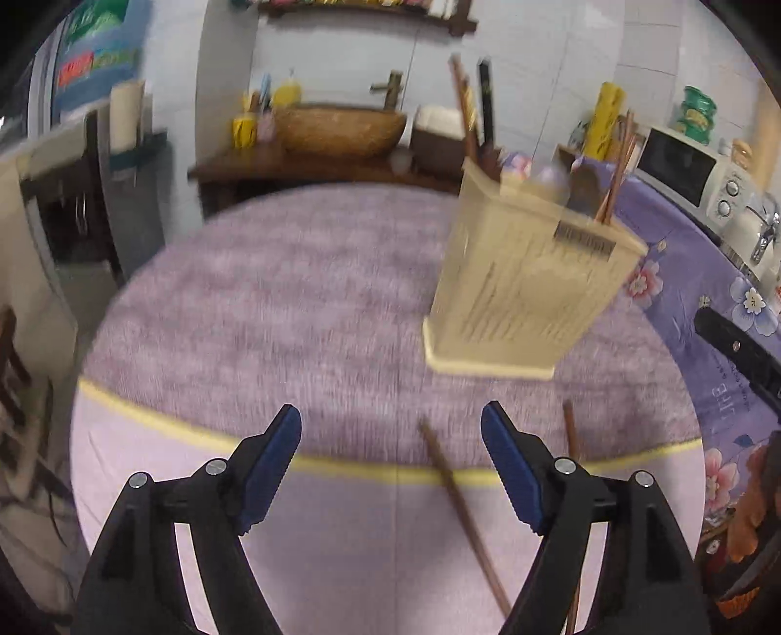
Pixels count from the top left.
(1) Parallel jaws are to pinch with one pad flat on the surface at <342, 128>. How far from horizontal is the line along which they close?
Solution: 7 deg
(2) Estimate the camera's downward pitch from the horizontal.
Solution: 42 deg
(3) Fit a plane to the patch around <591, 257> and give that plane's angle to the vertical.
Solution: 2 deg
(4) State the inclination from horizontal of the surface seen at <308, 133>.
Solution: 77 deg
